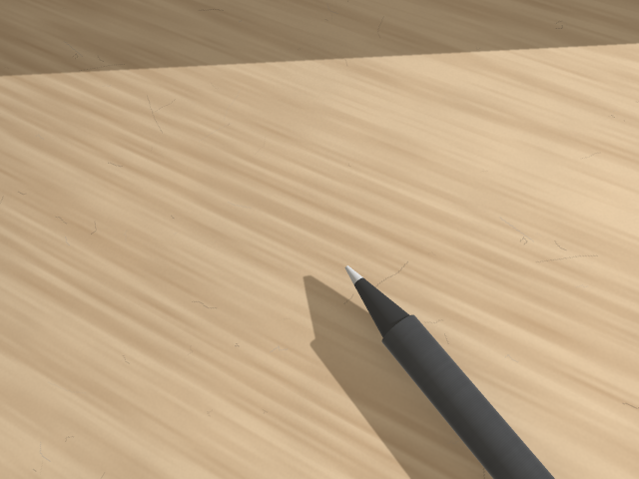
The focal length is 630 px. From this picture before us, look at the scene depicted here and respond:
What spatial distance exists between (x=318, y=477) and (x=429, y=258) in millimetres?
68

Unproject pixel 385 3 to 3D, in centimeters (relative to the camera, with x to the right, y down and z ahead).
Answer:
(2.3, -8.4, 22.2)

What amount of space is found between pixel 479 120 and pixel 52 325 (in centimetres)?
14.6

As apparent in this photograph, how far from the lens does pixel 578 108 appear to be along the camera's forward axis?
19.6 centimetres

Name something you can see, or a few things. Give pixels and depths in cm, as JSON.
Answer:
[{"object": "marker", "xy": [449, 389], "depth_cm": 15.6}]

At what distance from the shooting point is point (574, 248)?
17.8 cm

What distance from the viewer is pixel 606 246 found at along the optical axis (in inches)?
6.99

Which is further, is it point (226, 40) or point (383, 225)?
point (226, 40)

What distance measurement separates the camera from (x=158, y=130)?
21.3 centimetres

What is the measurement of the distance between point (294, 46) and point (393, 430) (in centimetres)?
13.3

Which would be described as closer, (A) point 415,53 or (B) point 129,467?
(B) point 129,467

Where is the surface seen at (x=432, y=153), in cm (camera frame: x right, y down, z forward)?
(3.5, -2.7, 19.6)

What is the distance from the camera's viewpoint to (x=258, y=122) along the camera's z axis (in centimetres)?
20.9

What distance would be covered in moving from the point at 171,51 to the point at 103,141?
0.136ft

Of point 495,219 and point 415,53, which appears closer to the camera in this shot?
point 495,219

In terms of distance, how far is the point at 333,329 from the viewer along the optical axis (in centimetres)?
17.8

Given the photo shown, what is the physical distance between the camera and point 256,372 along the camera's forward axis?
0.576 feet

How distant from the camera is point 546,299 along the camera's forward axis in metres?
0.174
